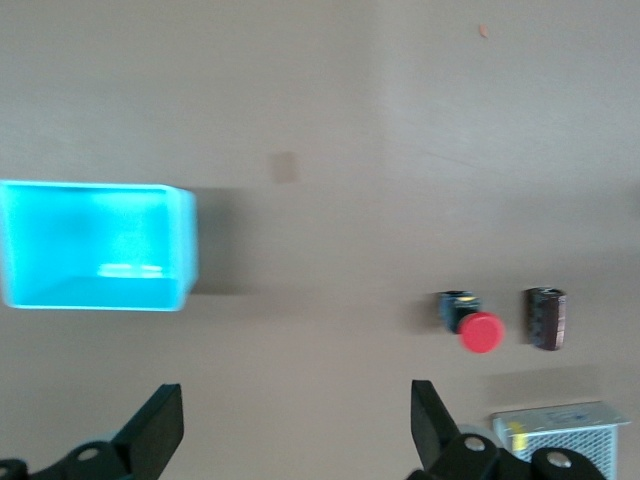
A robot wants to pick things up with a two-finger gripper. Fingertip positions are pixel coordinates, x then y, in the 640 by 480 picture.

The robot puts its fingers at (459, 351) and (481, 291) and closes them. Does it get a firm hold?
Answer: Yes

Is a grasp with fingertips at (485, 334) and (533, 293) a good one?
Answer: No

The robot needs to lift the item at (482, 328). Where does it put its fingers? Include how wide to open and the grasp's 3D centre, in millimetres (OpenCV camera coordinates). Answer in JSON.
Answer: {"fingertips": [[446, 343], [490, 299]], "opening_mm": 59, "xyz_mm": [138, 73, 368]}

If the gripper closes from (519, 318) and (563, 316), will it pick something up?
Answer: Yes

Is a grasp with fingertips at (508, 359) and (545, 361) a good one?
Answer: No

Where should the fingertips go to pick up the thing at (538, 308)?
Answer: [[513, 309], [574, 295]]

